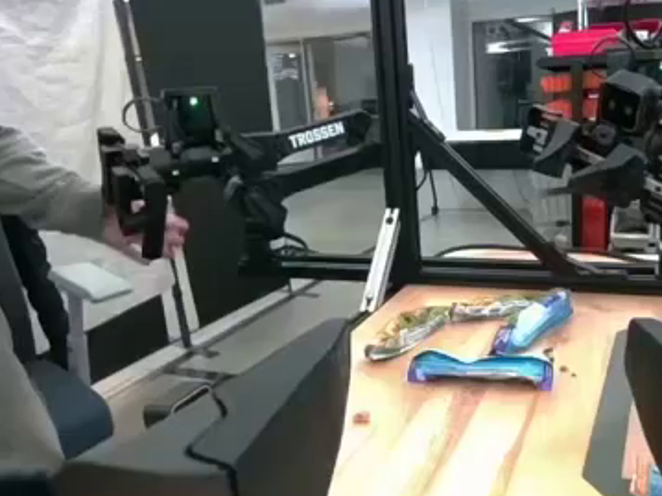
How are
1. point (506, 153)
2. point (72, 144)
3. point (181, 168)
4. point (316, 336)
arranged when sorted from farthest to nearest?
point (506, 153) → point (72, 144) → point (181, 168) → point (316, 336)

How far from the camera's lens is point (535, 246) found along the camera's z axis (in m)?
0.736

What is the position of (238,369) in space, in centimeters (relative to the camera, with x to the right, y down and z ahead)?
(-38.7, 53.2, 271.9)

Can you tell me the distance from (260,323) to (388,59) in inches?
102.47

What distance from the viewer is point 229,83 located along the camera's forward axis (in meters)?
3.143

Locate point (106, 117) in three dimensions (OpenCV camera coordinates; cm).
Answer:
(-89.6, -53.4, 260.0)

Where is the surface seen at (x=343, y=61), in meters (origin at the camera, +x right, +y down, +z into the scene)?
(0.129, -1.623, 5.235)

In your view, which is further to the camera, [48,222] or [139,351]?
[139,351]

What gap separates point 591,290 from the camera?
71.2cm

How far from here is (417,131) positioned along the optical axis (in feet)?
2.529

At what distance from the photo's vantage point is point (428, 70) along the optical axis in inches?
206.53

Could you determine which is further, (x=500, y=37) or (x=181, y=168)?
(x=500, y=37)

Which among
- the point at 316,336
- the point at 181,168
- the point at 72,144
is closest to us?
the point at 316,336

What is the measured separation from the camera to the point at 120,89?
2657mm

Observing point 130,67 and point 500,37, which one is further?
point 500,37

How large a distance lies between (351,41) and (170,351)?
130.69 inches

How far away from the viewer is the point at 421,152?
0.782m

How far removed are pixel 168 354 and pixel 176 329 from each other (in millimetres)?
139

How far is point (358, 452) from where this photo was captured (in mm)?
453

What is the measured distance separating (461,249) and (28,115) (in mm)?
1939

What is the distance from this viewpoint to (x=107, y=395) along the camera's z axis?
2.556 m

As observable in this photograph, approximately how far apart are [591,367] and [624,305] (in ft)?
0.583

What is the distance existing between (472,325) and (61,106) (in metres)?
2.214
